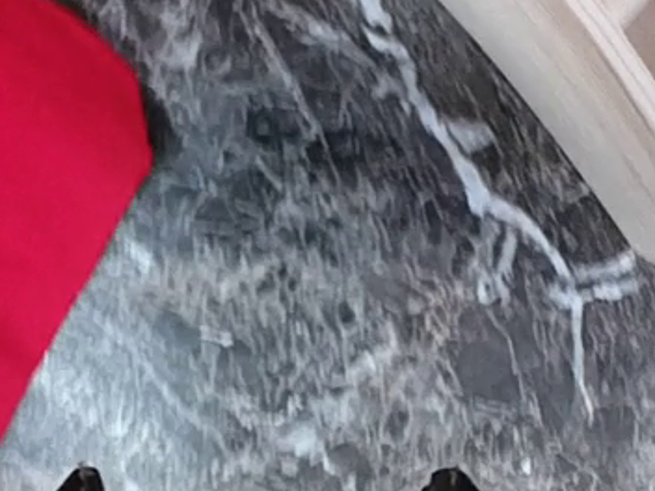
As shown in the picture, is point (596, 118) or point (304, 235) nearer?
point (596, 118)

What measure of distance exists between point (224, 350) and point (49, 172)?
0.065 metres

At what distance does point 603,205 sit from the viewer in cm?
17.6

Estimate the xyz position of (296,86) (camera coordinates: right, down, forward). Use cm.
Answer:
(-0.7, -3.9, 15.1)

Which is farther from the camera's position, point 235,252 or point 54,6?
point 235,252

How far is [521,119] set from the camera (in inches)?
6.48

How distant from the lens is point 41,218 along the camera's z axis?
0.145 m

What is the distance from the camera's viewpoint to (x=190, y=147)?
150 mm

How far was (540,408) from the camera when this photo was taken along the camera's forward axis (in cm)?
19.0

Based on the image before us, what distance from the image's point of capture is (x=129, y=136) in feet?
0.474

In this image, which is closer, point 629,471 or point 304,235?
point 304,235

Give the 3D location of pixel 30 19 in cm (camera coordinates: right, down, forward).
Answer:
(-6.8, -5.4, 13.3)

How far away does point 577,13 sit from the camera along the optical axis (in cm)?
10.4

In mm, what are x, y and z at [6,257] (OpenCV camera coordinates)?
(-80, 2, 146)

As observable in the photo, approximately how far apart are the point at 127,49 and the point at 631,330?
169mm

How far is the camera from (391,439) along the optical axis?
0.597 ft

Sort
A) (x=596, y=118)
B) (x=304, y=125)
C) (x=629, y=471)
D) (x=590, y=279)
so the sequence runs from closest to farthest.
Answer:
(x=596, y=118) → (x=304, y=125) → (x=590, y=279) → (x=629, y=471)

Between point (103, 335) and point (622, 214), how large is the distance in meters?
0.144

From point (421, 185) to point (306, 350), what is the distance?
5.3cm

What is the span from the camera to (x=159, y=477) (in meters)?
0.171

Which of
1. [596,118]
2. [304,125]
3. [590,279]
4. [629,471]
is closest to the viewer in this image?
[596,118]

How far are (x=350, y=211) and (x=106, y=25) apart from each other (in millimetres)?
76

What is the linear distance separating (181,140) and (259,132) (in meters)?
0.019
